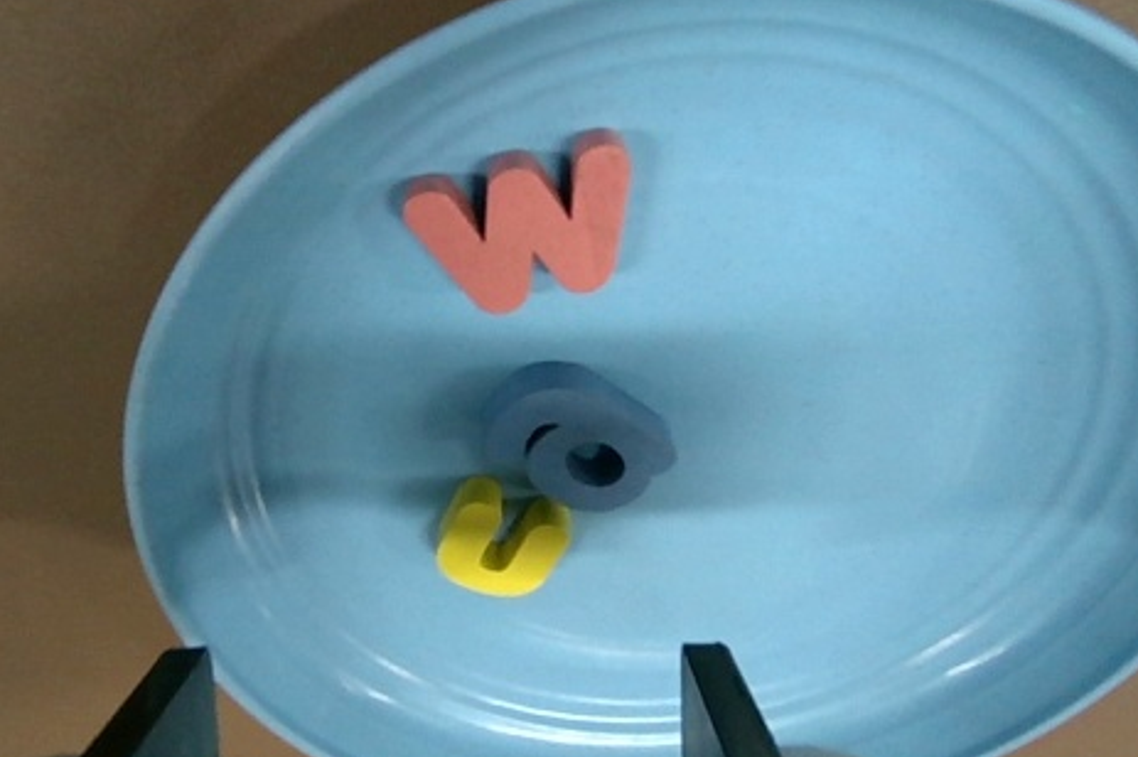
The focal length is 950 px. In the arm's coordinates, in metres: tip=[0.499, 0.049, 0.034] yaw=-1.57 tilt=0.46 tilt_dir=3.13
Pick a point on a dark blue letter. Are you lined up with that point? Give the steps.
Dark blue letter: pixel (573, 441)
Where the gripper would land: (455, 554)
Gap right in the image ≈ 0.022 m
Gap up in the image ≈ 0.028 m
Image right, in the arm's axes = (cos(yaw), sin(yaw)) = (cos(-1.57), sin(-1.57)) = (0.001, -1.000)
Image up, in the arm's axes = (-sin(yaw), cos(yaw)) = (1.000, 0.001)
Move = gap right × image right + gap up × image up = 0.022 × (0.001, -1.000) + 0.028 × (1.000, 0.001) = (0.028, -0.022) m
Target = tip + move = (0.499, 0.049) + (0.028, -0.022) = (0.527, 0.027) m
Length of the move = √(0.028² + (-0.022)²) = 0.036 m
Lined up (within 0.02 m)? 0.036 ≥ 0.02, so no
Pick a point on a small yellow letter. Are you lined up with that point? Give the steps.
Small yellow letter: pixel (505, 549)
Where the gripper would land: (455, 554)
Gap right in the image ≈ 0.009 m
Gap up in the image ≈ -0.003 m
Image right, in the arm's axes = (cos(yaw), sin(yaw)) = (cos(-1.57), sin(-1.57)) = (0.001, -1.000)
Image up, in the arm's axes = (-sin(yaw), cos(yaw)) = (1.000, 0.001)
Move = gap right × image right + gap up × image up = 0.009 × (0.001, -1.000) + (-0.003) × (1.000, 0.001) = (-0.003, -0.009) m
Target = tip + move = (0.499, 0.049) + (-0.003, -0.009) = (0.496, 0.040) m
Length of the move = √((-0.003)² + (-0.009)²) = 0.009 m
Lined up (within 0.02 m)? 0.009 < 0.02, so yes
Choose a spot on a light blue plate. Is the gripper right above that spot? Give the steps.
Light blue plate: pixel (999, 546)
Where the gripper would land: (455, 554)
Gap right in the image ≈ 0.111 m
Gap up in the image ≈ -0.006 m
Image right, in the arm's axes = (cos(yaw), sin(yaw)) = (cos(-1.57), sin(-1.57)) = (0.001, -1.000)
Image up, in the arm's axes = (-sin(yaw), cos(yaw)) = (1.000, 0.001)
Move = gap right × image right + gap up × image up = 0.111 × (0.001, -1.000) + (-0.006) × (1.000, 0.001) = (-0.006, -0.111) m
Target = tip + move = (0.499, 0.049) + (-0.006, -0.111) = (0.493, -0.062) m
Length of the move = √((-0.006)² + (-0.111)²) = 0.111 m
Lined up (within 0.02 m)? 0.111 ≥ 0.02, so no
